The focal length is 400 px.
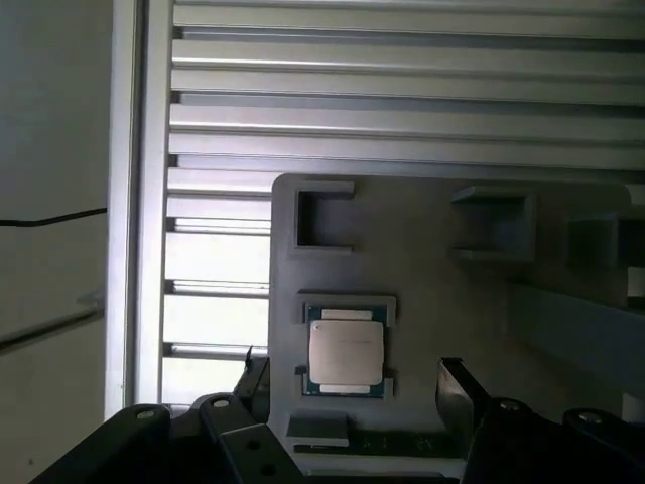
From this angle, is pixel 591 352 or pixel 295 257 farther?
pixel 295 257

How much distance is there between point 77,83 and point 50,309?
24.86 inches

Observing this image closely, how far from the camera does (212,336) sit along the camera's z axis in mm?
251

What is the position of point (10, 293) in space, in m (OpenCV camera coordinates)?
(-0.880, 0.132, 1.107)

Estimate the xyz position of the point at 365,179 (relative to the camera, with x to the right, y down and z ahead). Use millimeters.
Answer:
(25, -40, 239)

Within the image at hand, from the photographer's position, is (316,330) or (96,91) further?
(96,91)

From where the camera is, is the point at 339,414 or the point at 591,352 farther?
the point at 339,414

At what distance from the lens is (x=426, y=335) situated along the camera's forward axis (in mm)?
241

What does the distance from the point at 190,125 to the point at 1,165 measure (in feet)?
3.900

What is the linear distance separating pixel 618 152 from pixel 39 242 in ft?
4.269

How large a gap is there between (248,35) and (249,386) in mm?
214

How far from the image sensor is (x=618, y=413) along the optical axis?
9.55 inches

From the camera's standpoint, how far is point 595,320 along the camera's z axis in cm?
15.6

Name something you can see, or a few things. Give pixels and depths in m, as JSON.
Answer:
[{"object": "cpu", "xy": [345, 354], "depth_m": 0.227}, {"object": "fixture plate", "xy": [423, 273], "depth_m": 0.240}]

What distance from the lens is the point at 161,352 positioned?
9.91 inches

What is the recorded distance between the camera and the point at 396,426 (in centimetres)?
24.3

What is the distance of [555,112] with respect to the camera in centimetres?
24.2

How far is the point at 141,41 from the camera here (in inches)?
9.76
